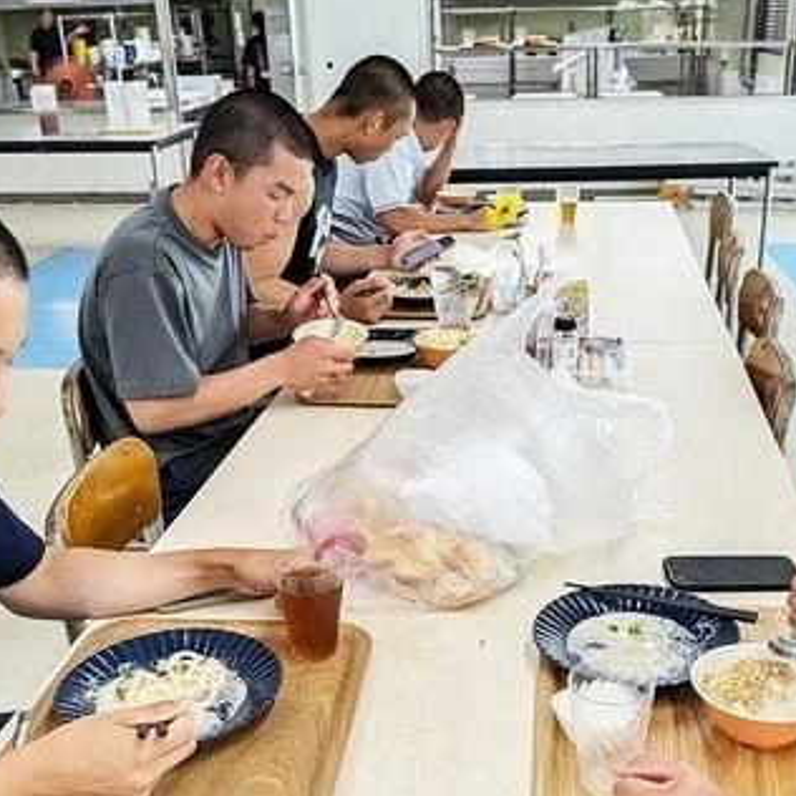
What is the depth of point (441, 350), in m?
2.39
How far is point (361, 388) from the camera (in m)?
2.21
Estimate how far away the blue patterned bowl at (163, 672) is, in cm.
119.6
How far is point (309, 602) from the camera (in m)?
1.24
